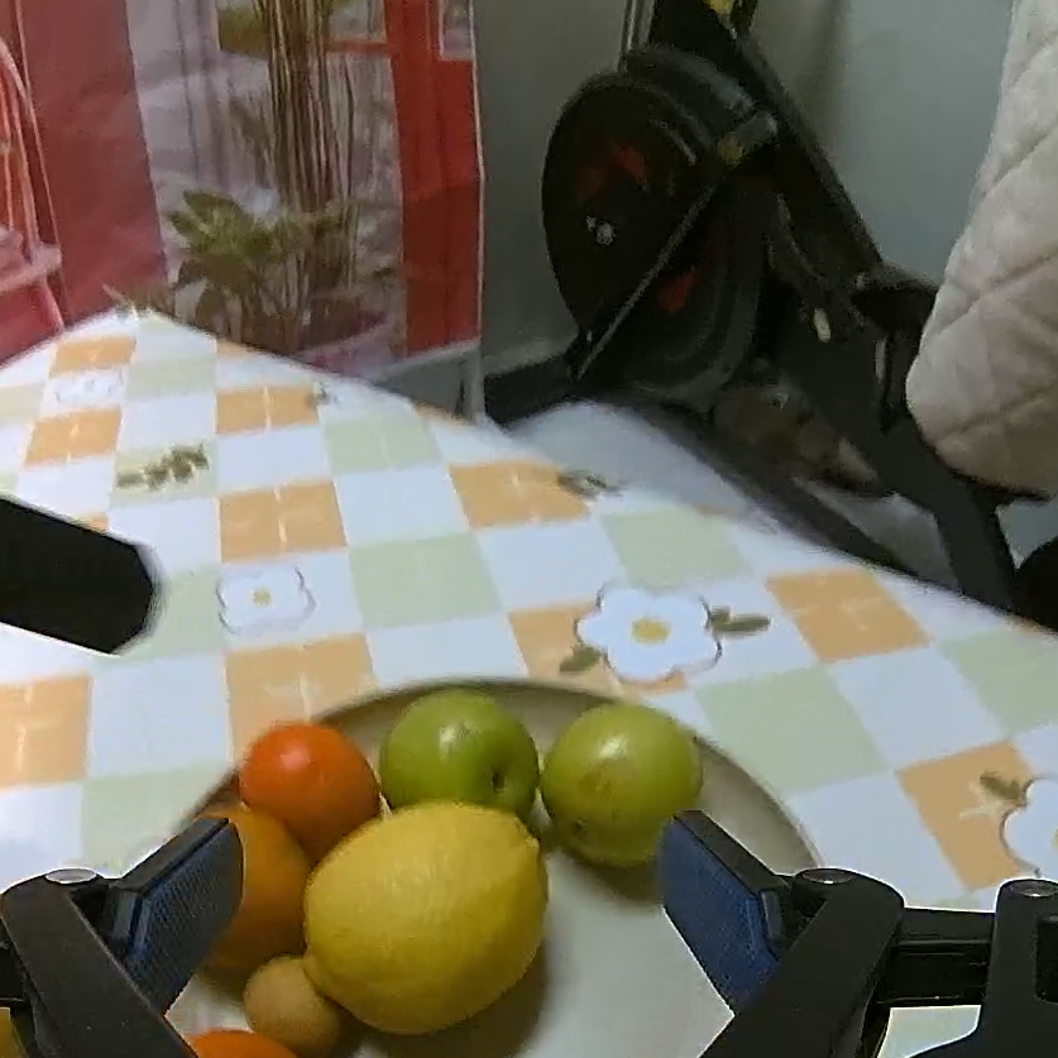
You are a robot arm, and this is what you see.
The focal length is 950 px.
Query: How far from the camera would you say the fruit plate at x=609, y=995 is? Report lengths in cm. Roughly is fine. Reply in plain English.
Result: The z-distance from the camera to the fruit plate at x=609, y=995 is 24 cm.
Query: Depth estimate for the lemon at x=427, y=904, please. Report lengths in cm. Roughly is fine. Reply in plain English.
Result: The z-distance from the camera to the lemon at x=427, y=904 is 21 cm.
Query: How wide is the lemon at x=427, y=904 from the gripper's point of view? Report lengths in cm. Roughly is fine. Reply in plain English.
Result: The real-world width of the lemon at x=427, y=904 is close to 6 cm.
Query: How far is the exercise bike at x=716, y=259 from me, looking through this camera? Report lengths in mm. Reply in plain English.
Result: Seen from the camera, the exercise bike at x=716, y=259 lies at a depth of 1090 mm.
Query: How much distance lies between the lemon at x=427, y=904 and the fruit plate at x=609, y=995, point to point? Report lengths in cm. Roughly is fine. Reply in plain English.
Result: The segment joining the lemon at x=427, y=904 and the fruit plate at x=609, y=995 has a length of 7 cm.
